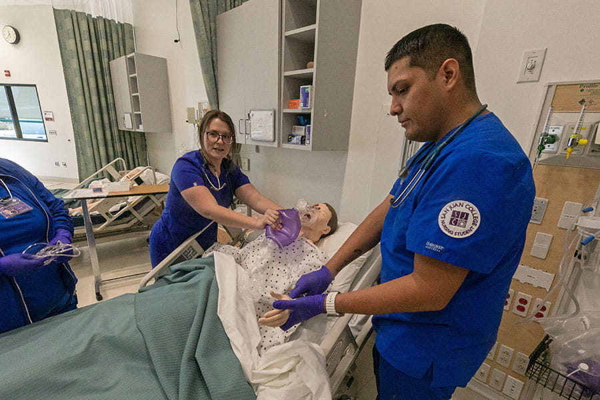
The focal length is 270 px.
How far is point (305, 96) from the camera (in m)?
1.886
